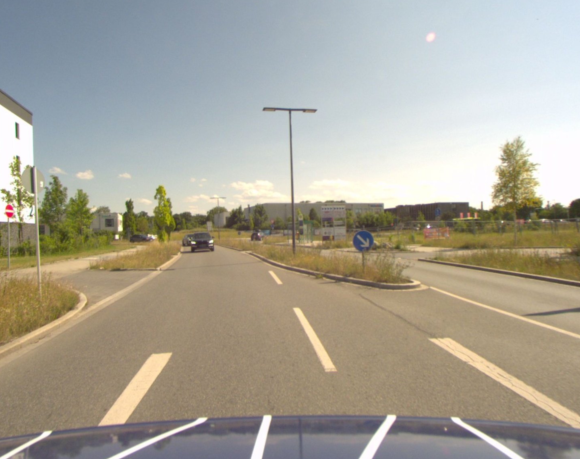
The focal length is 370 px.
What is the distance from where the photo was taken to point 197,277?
498 inches

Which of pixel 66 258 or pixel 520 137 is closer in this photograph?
pixel 66 258

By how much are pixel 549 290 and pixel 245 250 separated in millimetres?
20326

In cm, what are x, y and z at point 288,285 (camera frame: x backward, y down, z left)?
(-1021, 157, 10)

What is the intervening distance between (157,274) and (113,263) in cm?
419

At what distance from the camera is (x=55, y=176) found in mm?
30259

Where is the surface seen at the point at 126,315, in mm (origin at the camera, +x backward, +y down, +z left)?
(-7251, 1741, 3369)

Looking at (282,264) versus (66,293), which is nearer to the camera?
(66,293)

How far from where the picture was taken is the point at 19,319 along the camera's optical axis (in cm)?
573

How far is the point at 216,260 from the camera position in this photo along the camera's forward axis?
20199 mm

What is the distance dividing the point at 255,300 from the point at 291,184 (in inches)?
378

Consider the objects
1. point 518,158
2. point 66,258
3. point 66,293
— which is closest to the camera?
point 66,293

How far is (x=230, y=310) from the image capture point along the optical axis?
739 cm

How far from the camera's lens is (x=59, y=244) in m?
25.4

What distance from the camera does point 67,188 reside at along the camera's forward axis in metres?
31.2

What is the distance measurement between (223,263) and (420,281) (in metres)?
9.96

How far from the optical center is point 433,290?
924 cm

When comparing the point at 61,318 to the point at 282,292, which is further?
the point at 282,292

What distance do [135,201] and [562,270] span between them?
60025 millimetres

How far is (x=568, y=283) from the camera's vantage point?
32.8 feet

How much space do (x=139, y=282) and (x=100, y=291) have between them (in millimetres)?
1758

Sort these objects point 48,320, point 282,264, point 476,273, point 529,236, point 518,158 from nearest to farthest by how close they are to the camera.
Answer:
1. point 48,320
2. point 476,273
3. point 282,264
4. point 518,158
5. point 529,236

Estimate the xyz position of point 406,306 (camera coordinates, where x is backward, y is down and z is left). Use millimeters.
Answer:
(-7499, 1542, -2286)
